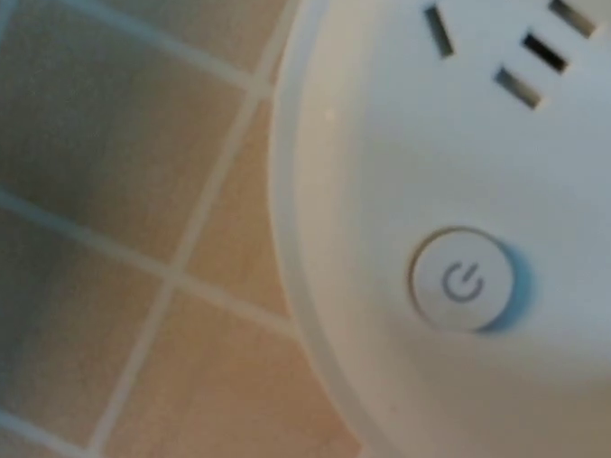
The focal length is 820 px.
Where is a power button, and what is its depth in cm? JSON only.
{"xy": [461, 270], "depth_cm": 12.2}
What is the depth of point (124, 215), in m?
0.154
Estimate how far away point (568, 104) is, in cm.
12.1
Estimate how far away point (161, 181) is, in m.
0.153
